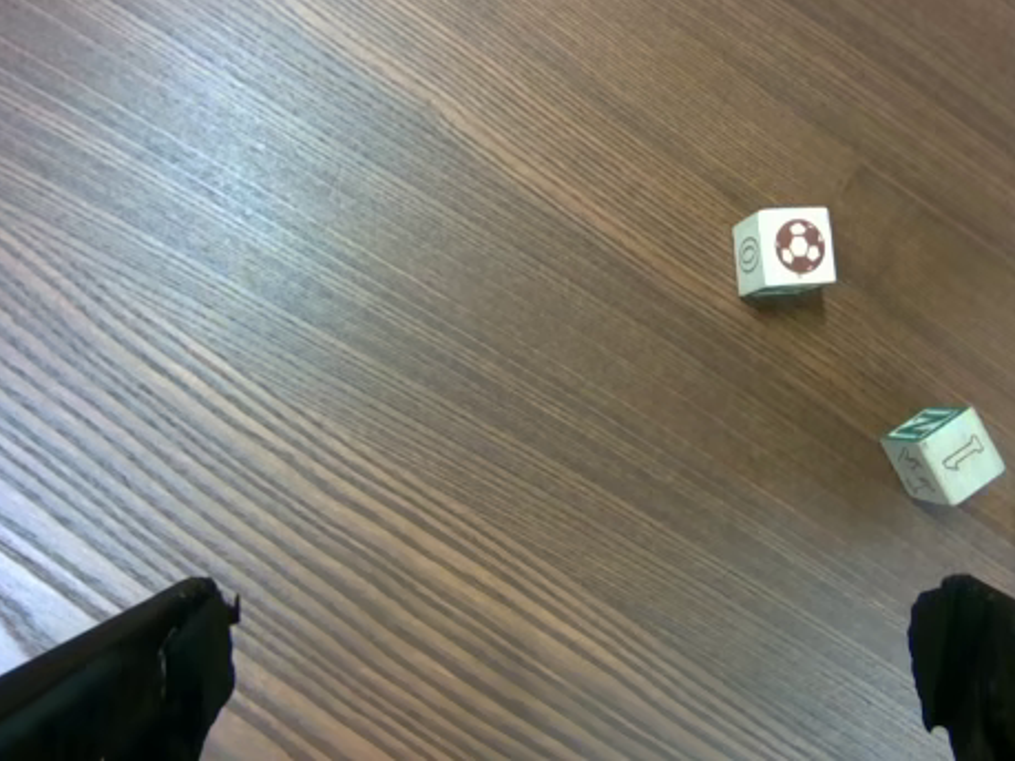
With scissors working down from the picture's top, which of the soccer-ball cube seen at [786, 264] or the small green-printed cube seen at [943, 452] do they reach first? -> the soccer-ball cube
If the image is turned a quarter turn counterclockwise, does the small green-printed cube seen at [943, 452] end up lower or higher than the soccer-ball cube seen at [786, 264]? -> higher
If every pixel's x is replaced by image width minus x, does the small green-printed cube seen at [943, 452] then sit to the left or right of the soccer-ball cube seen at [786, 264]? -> left
